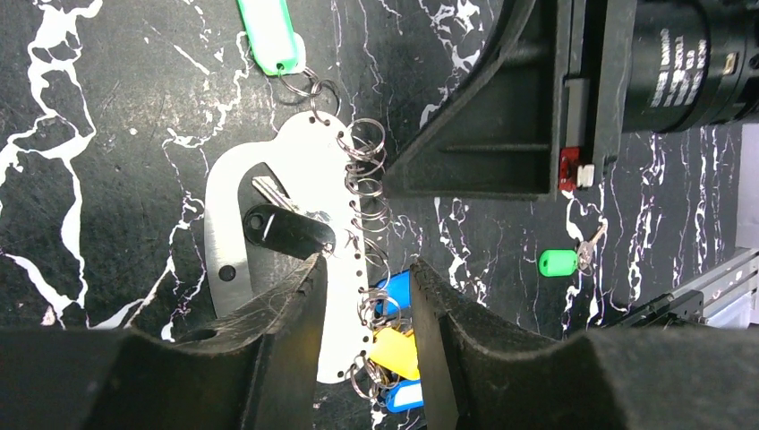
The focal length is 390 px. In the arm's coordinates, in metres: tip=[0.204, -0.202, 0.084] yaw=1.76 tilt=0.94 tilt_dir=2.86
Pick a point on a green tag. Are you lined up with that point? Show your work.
Green tag: pixel (277, 38)
Spot straight below the gripper: (301, 244)
Gap right in the image ≈ -0.013 m
Gap up in the image ≈ 0.102 m
Image right, in the arm's axes = (cos(yaw), sin(yaw)) = (cos(1.76), sin(1.76)) = (-0.188, 0.982)
Image up, in the arm's axes = (-sin(yaw), cos(yaw)) = (-0.982, -0.188)
Move = gap right × image right + gap up × image up = -0.013 × (-0.188, 0.982) + 0.102 × (-0.982, -0.188) = (-0.098, -0.032) m
Target = tip + move = (0.204, -0.202) + (-0.098, -0.032) = (0.106, -0.234) m
Length of the move = √((-0.098)² + (-0.032)²) = 0.103 m
Lined up (within 0.02 m)? 0.103 ≥ 0.02, so no
